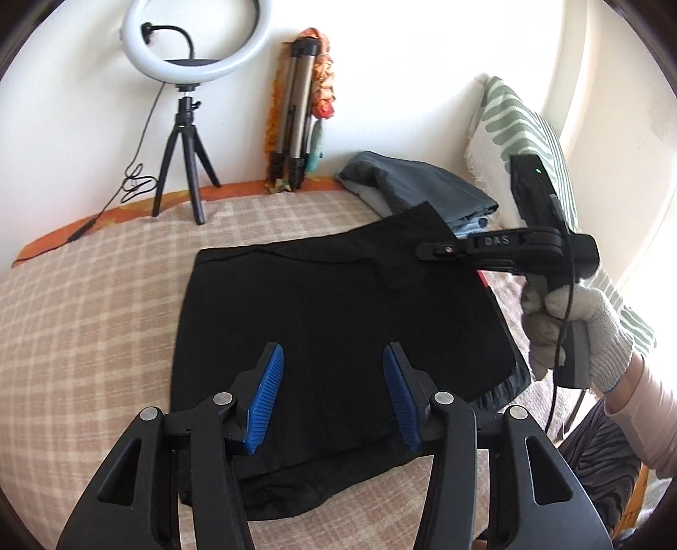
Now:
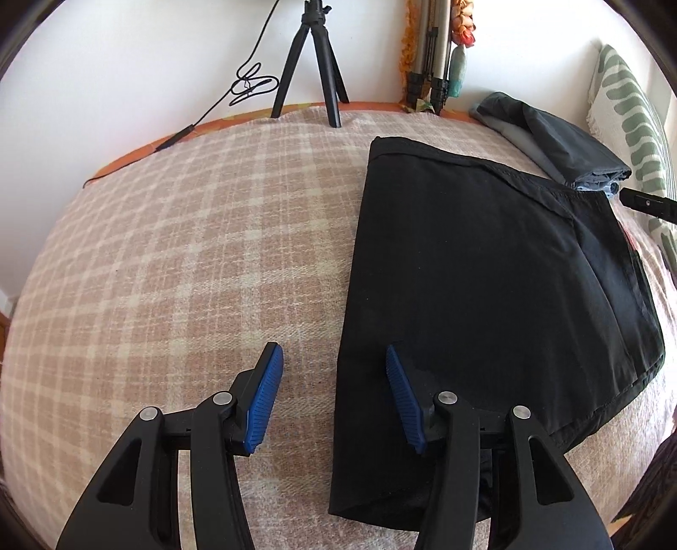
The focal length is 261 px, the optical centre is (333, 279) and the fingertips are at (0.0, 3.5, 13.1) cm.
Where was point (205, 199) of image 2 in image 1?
[104, 304]
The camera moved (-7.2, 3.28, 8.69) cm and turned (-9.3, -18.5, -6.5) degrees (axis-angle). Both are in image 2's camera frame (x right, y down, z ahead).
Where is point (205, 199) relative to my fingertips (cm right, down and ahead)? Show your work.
In image 1: (104, 304)
Lens distortion: too large to triangulate
Depth by eye ≈ 20.9 cm
Right of the camera ≈ -11.7 cm
Down from the camera ≈ -7.3 cm
From the fingertips = (right, down, depth) - fingertips = (-11.7, -7.3, 20.9) - (0.0, 3.5, 13.1) = (-11.7, -10.8, 7.8) cm
If I closed now, would that point be between the fingertips? no
